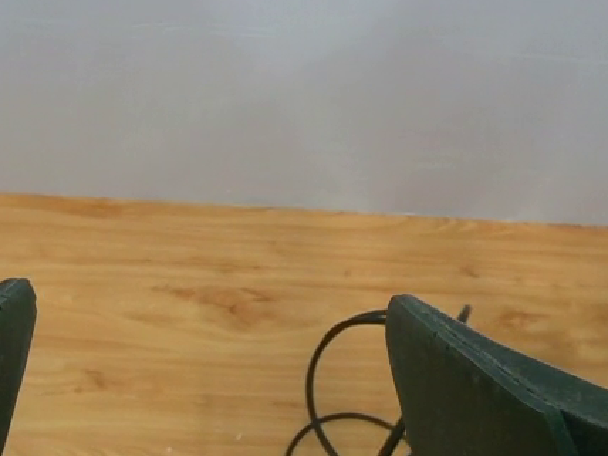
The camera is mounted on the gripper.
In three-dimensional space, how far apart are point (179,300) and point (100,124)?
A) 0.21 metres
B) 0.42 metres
A
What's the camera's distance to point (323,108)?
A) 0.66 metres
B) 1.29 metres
A
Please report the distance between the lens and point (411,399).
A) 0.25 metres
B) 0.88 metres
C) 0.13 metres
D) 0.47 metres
C
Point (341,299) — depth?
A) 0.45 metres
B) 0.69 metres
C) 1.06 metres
B
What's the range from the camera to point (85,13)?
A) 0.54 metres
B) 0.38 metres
A
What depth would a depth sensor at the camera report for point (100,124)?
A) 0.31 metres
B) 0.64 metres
B
